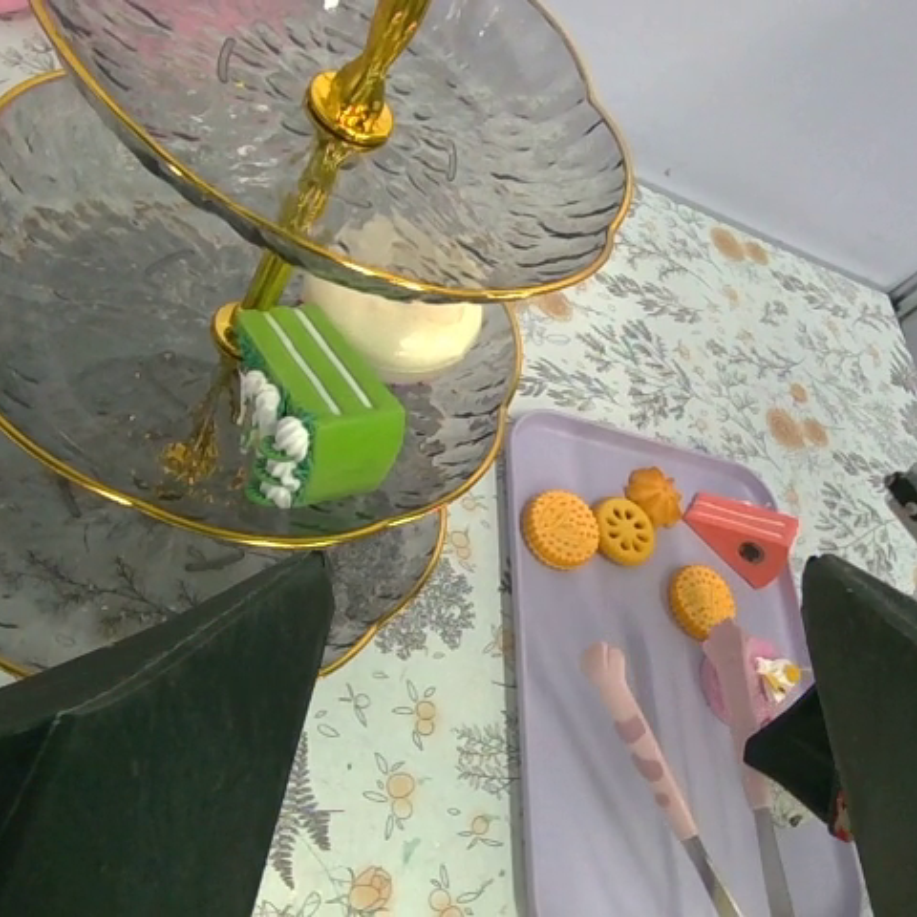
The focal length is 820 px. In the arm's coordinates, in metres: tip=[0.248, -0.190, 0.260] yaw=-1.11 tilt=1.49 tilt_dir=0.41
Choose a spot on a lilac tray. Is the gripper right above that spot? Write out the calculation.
Lilac tray: pixel (608, 864)
Spot straight below the gripper: (236, 816)
Error right in the image ≈ 0.179 m
Error up in the image ≈ -0.003 m
Image right, in the arm's axes = (cos(yaw), sin(yaw)) = (cos(-1.11), sin(-1.11)) = (0.445, -0.896)
Image up, in the arm's axes = (-sin(yaw), cos(yaw)) = (0.896, 0.445)
Move = error right · image right + error up · image up = 0.179 · (0.445, -0.896) + (-0.003) · (0.896, 0.445) = (0.077, -0.162) m
Goal = tip + move = (0.248, -0.190) + (0.077, -0.162) = (0.325, -0.352) m
Length of the move = √(0.077² + (-0.162)²) = 0.179 m
Lined up (within 0.02 m)? 0.179 ≥ 0.02, so no
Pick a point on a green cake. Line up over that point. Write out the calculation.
Green cake: pixel (321, 415)
Spot straight below the gripper: (236, 816)
Error right in the image ≈ -0.031 m (measured in the arm's xy plane; from this camera angle, the point appears right of the landing spot)
Error up in the image ≈ 0.084 m
Image right, in the arm's axes = (cos(yaw), sin(yaw)) = (cos(-1.11), sin(-1.11)) = (0.445, -0.896)
Image up, in the arm's axes = (-sin(yaw), cos(yaw)) = (0.896, 0.445)
Move = error right · image right + error up · image up = -0.031 · (0.445, -0.896) + 0.084 · (0.896, 0.445) = (0.061, 0.065) m
Goal = tip + move = (0.248, -0.190) + (0.061, 0.065) = (0.309, -0.125) m
Length of the move = √(0.061² + 0.065²) = 0.089 m
Lined up to begin with (within 0.02 m)? 0.089 ≥ 0.02, so no
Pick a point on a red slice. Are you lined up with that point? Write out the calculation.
Red slice: pixel (747, 533)
Spot straight below the gripper: (236, 816)
Error right in the image ≈ 0.272 m
Error up in the image ≈ 0.198 m
Image right, in the arm's axes = (cos(yaw), sin(yaw)) = (cos(-1.11), sin(-1.11)) = (0.445, -0.896)
Image up, in the arm's axes = (-sin(yaw), cos(yaw)) = (0.896, 0.445)
Move = error right · image right + error up · image up = 0.272 · (0.445, -0.896) + 0.198 · (0.896, 0.445) = (0.298, -0.156) m
Goal = tip + move = (0.248, -0.190) + (0.298, -0.156) = (0.546, -0.346) m
Length of the move = √(0.298² + (-0.156)²) = 0.336 m
Lined up (within 0.02 m)? 0.336 ≥ 0.02, so no
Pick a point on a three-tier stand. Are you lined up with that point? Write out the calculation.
Three-tier stand: pixel (276, 151)
Spot straight below the gripper: (236, 816)
Error right in the image ≈ -0.067 m (measured in the arm's xy plane; from this camera angle, the point appears right of the landing spot)
Error up in the image ≈ 0.114 m
Image right, in the arm's axes = (cos(yaw), sin(yaw)) = (cos(-1.11), sin(-1.11)) = (0.445, -0.896)
Image up, in the arm's axes = (-sin(yaw), cos(yaw)) = (0.896, 0.445)
Move = error right · image right + error up · image up = -0.067 · (0.445, -0.896) + 0.114 · (0.896, 0.445) = (0.072, 0.111) m
Goal = tip + move = (0.248, -0.190) + (0.072, 0.111) = (0.320, -0.079) m
Length of the move = √(0.072² + 0.111²) = 0.132 m
Lined up (within 0.02 m)? 0.132 ≥ 0.02, so no
